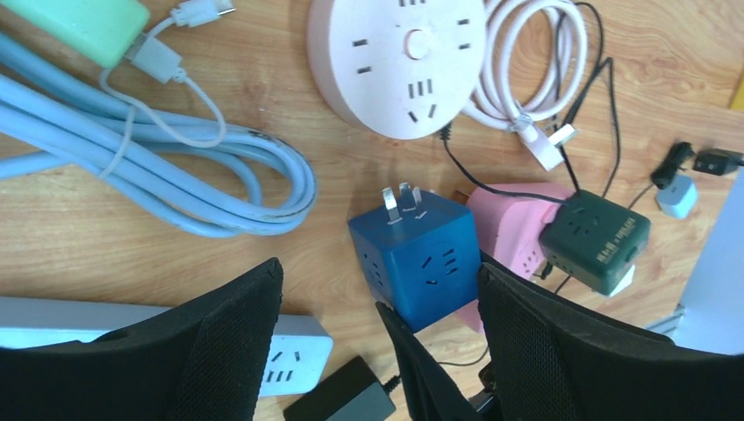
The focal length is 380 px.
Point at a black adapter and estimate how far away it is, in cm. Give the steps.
Location: (595, 237)
Edge pixels: (572, 275), (615, 203)
Apparent span = √((615 − 572)² + (275 − 203)²) = 84 px
True span ≈ 6.5 cm
Depth = focal length × true span ÷ apparent span = 380 × 6.5 ÷ 84 = 29.4 cm
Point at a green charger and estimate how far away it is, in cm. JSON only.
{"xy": [96, 25], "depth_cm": 12.2}
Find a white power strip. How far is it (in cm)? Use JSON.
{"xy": [39, 322], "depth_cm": 15.8}
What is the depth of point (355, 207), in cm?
24.9
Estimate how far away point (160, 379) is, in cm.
6.7
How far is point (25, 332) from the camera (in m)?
0.153
